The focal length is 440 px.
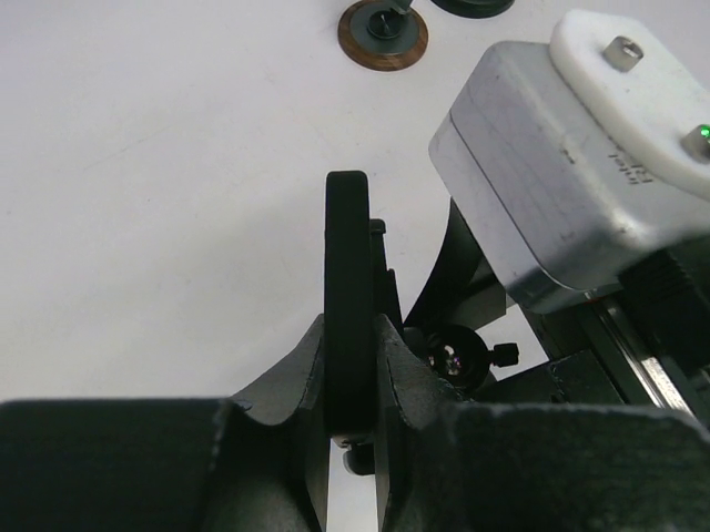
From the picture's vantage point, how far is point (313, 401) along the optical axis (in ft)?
0.255

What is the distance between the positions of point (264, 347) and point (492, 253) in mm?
284

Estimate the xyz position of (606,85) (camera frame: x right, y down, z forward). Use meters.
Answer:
(0.039, -0.029, 0.067)

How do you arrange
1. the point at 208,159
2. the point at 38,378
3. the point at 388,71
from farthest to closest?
the point at 388,71, the point at 208,159, the point at 38,378

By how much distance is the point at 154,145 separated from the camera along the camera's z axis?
0.388 m

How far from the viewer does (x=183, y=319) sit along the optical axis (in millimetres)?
339

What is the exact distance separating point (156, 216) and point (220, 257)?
0.219ft

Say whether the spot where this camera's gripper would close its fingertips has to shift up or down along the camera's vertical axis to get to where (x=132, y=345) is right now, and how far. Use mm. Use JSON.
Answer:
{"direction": "down", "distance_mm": 38}

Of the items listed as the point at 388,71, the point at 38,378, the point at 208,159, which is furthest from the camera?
the point at 388,71

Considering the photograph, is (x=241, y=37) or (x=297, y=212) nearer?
(x=297, y=212)

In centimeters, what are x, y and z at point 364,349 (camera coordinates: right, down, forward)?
(0.2, 1.9, 11.0)

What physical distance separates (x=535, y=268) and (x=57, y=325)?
0.370 m

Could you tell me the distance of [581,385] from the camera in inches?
4.19

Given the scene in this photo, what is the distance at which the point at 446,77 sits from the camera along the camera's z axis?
1.433 feet

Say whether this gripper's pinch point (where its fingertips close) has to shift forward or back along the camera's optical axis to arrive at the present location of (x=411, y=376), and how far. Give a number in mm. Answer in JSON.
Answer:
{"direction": "back", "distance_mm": 59}

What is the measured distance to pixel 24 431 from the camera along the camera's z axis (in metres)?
0.033

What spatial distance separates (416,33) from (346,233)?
1.312 feet

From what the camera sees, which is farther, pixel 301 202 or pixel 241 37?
pixel 241 37

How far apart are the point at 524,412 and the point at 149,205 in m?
0.391

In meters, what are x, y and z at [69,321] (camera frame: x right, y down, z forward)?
(-0.222, 0.038, 0.332)

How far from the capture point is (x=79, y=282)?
343 mm

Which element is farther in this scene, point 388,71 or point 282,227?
point 388,71

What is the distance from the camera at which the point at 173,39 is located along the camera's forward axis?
0.428m

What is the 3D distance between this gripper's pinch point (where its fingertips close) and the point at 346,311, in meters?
0.037

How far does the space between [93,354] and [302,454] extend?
32.9 centimetres

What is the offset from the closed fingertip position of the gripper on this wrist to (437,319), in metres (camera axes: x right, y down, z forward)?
(0.033, 0.001, 0.022)

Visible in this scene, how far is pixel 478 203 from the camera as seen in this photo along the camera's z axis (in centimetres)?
7.8
